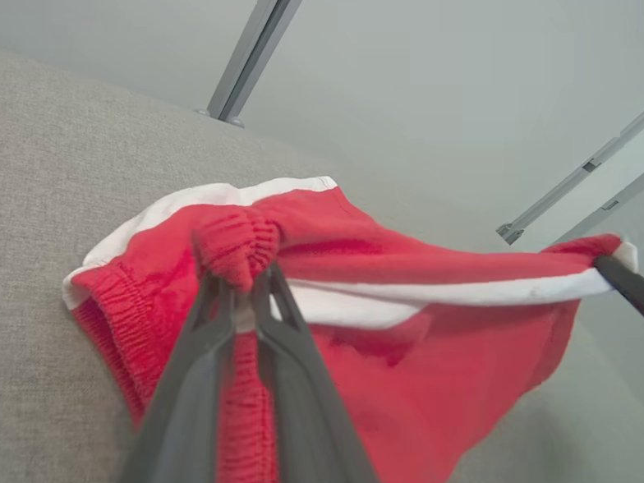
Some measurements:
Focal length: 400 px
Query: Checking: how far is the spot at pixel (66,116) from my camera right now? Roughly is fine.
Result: 262 mm
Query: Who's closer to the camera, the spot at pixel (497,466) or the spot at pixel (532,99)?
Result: The spot at pixel (497,466)
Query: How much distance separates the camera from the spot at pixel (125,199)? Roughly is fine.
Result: 233 mm
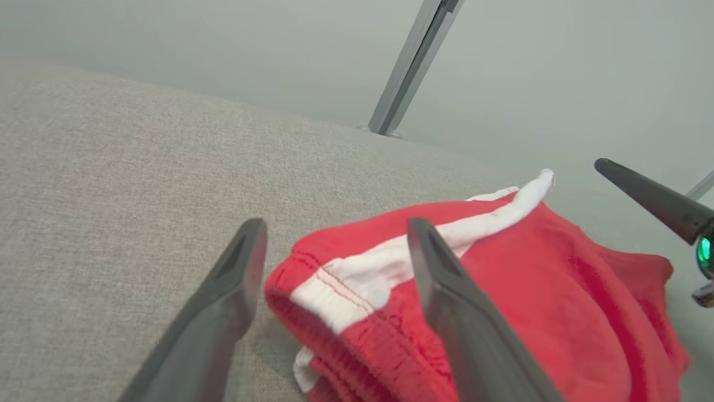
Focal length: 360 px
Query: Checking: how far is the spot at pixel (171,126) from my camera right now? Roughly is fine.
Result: 245 mm
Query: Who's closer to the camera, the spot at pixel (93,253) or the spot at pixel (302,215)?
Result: The spot at pixel (93,253)
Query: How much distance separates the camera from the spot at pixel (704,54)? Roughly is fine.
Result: 738 mm
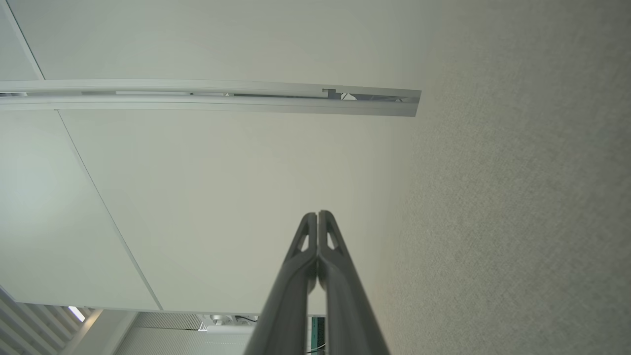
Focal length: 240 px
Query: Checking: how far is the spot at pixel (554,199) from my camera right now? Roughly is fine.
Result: 136 mm
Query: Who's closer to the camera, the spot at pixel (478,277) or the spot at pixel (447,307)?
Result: The spot at pixel (478,277)
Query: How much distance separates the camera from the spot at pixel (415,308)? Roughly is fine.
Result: 313 mm
